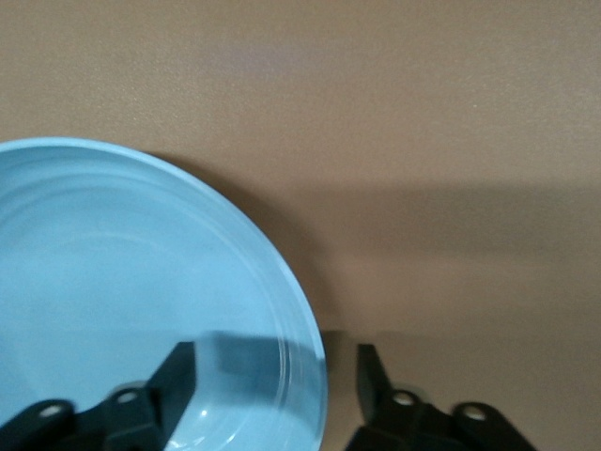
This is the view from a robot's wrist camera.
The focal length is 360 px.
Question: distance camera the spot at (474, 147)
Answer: It's 5.7 inches away.

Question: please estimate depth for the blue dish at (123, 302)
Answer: It's roughly 6.5 inches from the lens.

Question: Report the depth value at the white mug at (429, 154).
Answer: I can't see the white mug here.

